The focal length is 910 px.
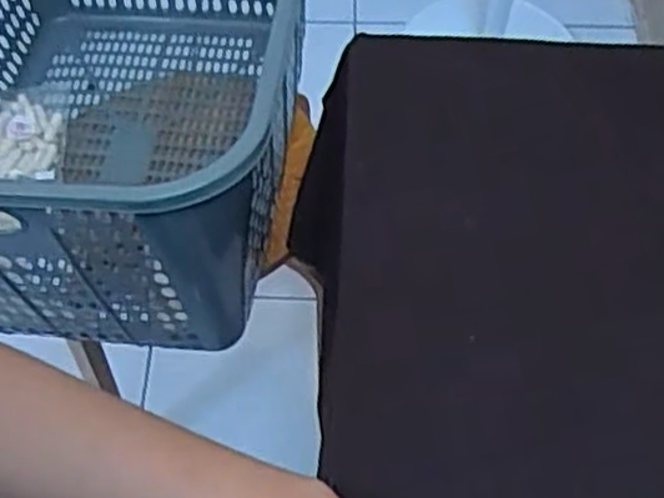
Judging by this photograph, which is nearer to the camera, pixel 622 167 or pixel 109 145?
pixel 622 167

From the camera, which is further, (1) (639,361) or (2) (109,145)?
(2) (109,145)

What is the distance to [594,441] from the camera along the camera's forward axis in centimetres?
52.0

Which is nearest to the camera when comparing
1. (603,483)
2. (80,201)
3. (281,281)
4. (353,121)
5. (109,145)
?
(603,483)

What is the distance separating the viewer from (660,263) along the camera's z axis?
0.574 m

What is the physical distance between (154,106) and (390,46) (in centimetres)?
46.5

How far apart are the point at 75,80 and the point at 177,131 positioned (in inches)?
5.85

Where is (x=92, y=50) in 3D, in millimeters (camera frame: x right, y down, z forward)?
(-298, -248, 1109)

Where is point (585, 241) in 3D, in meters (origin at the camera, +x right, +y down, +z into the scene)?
(0.160, -0.006, 0.586)

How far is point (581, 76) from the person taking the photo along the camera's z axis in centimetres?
63.8

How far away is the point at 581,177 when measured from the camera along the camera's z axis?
1.988 ft

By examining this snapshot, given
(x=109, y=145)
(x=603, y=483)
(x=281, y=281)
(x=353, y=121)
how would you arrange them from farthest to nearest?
(x=281, y=281)
(x=109, y=145)
(x=353, y=121)
(x=603, y=483)

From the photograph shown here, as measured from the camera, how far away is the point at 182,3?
1126mm

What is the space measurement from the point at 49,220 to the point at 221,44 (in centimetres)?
54.2

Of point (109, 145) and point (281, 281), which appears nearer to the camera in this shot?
point (109, 145)

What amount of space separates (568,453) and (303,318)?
94.2cm

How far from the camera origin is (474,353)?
1.786 ft

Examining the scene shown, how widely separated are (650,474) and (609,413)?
3.7cm

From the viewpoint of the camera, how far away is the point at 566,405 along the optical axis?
0.532m

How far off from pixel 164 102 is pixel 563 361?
650 mm

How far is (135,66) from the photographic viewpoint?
1.096 m

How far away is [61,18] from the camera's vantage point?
3.728 feet

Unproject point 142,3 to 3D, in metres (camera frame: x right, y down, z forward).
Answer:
(-0.242, -0.315, 1.136)
